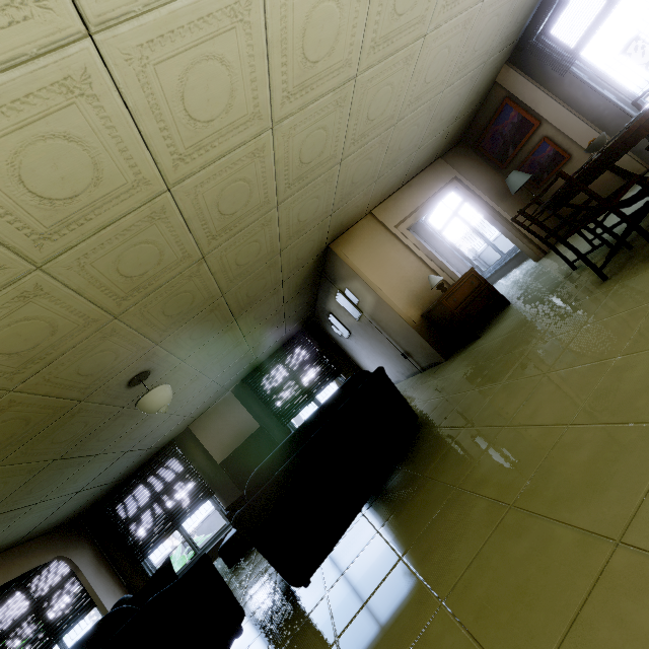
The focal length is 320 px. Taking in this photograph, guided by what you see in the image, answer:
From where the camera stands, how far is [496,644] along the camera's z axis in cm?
101

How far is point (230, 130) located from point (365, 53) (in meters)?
1.46

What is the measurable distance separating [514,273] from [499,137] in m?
2.83

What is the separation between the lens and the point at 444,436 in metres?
2.71

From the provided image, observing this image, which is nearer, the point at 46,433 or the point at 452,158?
the point at 46,433

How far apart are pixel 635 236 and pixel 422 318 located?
111 inches

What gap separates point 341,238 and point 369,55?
3020 mm

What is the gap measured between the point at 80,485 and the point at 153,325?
14.2 ft

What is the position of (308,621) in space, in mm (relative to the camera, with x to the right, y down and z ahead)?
(-97, 1833, 2006)

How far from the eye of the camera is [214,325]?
15.7ft

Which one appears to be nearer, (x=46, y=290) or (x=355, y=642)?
(x=355, y=642)

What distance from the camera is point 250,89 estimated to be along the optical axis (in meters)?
2.28

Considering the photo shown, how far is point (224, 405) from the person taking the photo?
8406 millimetres

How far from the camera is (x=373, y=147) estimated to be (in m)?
4.24

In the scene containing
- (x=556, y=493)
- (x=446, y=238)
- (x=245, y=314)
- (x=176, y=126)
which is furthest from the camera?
(x=446, y=238)

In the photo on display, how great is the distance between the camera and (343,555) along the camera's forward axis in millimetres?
2385

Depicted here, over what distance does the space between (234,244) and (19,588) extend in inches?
363

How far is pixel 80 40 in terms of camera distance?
146cm

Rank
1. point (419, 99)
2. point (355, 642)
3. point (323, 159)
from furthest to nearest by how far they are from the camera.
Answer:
point (419, 99) → point (323, 159) → point (355, 642)

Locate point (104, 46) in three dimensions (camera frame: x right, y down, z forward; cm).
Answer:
(-104, -132, 154)

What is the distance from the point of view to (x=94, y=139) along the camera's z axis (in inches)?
71.0

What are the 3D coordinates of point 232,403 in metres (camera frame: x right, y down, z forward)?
(-2.39, 2.04, 8.44)
